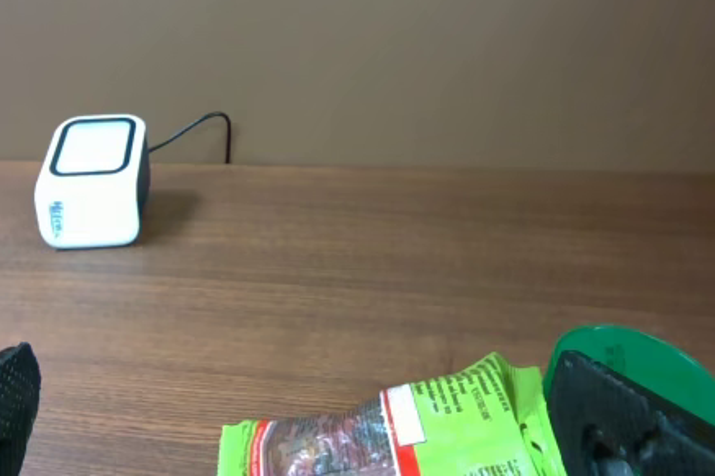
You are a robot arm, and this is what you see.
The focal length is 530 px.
The distance from the fingertips to the green snack packet is 17 centimeters.
